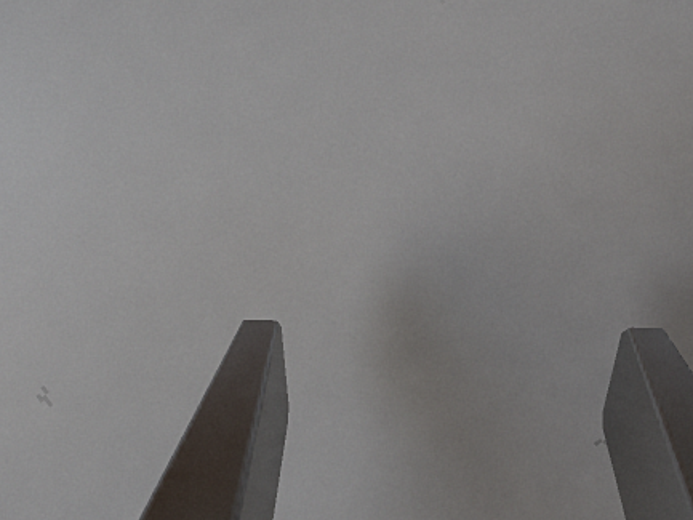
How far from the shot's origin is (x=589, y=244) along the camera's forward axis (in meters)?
0.129

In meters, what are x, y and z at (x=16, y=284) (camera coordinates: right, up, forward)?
(-0.052, -0.004, 0.128)

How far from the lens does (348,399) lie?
13.2cm

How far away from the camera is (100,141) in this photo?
125 millimetres

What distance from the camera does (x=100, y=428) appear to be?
13.2cm

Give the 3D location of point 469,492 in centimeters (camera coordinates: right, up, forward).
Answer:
(2.1, -3.9, 13.5)

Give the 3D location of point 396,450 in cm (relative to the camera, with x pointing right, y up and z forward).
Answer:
(0.8, -3.2, 13.4)

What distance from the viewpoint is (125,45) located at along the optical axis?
123 mm

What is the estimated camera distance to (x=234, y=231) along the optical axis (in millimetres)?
128

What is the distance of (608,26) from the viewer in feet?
0.409

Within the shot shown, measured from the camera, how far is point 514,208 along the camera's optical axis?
0.128m

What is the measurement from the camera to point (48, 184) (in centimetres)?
12.6
